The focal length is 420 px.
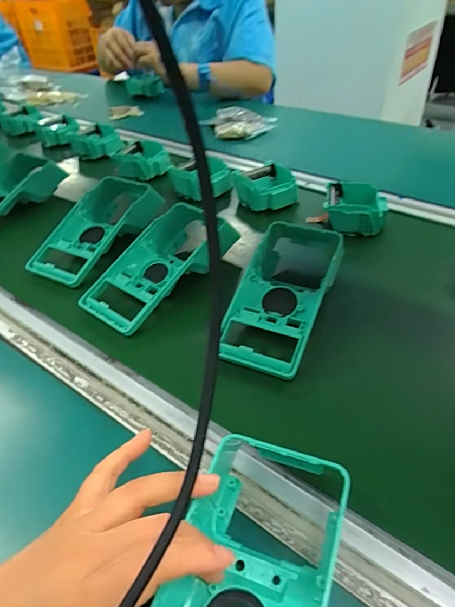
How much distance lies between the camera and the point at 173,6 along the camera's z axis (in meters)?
0.989

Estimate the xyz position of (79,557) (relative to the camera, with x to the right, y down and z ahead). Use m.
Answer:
(-0.070, 0.119, 0.195)

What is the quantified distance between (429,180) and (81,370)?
0.740m

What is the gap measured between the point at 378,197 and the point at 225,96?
1.942ft

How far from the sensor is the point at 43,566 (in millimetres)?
197

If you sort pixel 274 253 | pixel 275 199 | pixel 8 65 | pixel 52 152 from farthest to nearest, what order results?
pixel 8 65 → pixel 52 152 → pixel 275 199 → pixel 274 253

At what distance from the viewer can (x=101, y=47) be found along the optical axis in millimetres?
951

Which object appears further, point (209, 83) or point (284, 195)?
point (209, 83)

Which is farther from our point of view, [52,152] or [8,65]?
[8,65]

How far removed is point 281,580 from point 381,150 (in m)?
0.813

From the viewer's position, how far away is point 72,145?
793mm

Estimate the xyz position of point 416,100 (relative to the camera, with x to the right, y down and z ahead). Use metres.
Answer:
(0.703, -0.754, 1.546)

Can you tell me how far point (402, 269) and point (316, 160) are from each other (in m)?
0.412

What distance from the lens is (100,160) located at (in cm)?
75.2

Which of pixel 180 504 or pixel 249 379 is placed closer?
pixel 180 504

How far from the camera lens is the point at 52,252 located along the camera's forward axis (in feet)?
1.707

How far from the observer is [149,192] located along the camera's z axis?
54.1 centimetres

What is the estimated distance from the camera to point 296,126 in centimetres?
81.2

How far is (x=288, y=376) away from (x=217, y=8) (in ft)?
3.001

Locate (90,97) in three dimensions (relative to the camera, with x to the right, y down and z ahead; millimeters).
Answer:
(-349, -525, 1062)

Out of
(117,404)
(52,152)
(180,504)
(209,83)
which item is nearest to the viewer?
(180,504)

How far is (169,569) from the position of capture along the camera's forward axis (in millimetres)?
189

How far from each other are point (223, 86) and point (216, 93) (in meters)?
0.024
